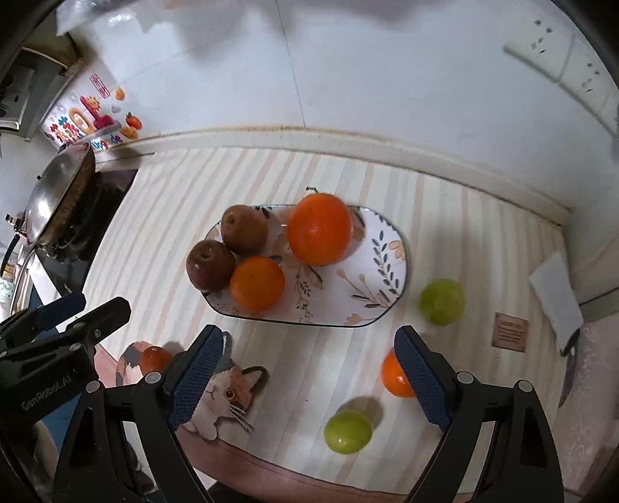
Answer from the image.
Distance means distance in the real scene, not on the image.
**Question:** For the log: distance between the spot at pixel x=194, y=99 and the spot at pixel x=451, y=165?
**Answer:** I'd say 46.7 centimetres.

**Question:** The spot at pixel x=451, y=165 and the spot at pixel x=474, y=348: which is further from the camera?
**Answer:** Farther: the spot at pixel x=451, y=165

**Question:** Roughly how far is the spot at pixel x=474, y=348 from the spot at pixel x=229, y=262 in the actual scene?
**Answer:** Somewhere around 33.4 centimetres.

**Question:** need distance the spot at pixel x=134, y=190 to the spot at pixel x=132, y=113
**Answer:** Estimated: 19.9 centimetres.

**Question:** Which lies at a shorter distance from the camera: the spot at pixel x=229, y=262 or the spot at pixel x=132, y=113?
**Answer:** The spot at pixel x=229, y=262 sits closer.

